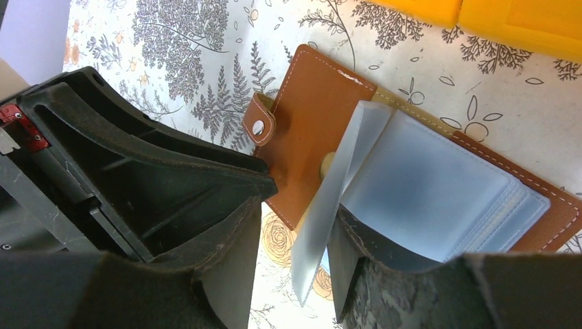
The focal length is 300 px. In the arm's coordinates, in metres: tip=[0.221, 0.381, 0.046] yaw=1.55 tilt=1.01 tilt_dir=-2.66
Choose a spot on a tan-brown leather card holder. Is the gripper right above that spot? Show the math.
Tan-brown leather card holder: at (296, 135)
Where the gripper would land: (309, 200)
Gap right in the image ≈ -0.023 m
Gap up in the image ≈ 0.038 m
Image right, in the arm's axes = (cos(yaw), sin(yaw)) = (cos(1.55), sin(1.55)) = (0.021, 1.000)
Image up, in the arm's axes = (-sin(yaw), cos(yaw)) = (-1.000, 0.021)
Move = gap right × image right + gap up × image up = -0.023 × (0.021, 1.000) + 0.038 × (-1.000, 0.021) = (-0.038, -0.022) m
New position = tip + move = (0.221, 0.381) + (-0.038, -0.022) = (0.183, 0.359) m
Length of the move = √((-0.038)² + (-0.022)²) = 0.044 m
Lined up (within 0.02 m)? 0.044 ≥ 0.02, so no
